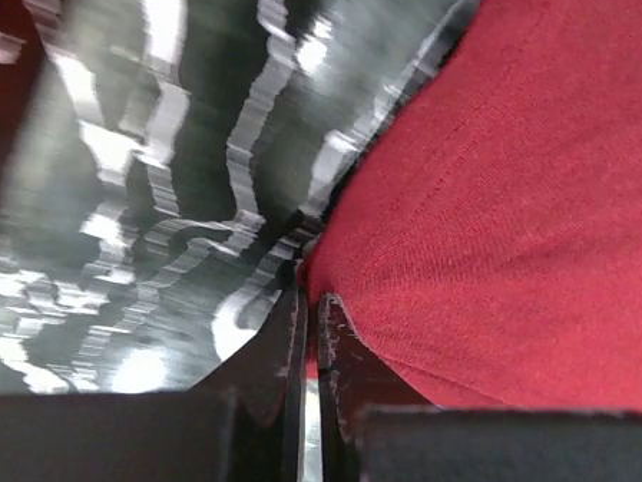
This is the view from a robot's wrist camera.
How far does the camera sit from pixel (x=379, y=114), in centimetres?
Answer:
It's roughly 13 cm from the lens.
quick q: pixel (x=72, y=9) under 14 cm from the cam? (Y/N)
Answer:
Y
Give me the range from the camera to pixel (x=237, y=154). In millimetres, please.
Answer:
128 mm from the camera.
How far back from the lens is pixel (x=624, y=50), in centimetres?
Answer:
I'd say 14 cm.
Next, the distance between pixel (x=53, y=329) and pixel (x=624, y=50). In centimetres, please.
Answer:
roughly 16 cm
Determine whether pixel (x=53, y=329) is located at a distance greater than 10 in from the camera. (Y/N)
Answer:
N
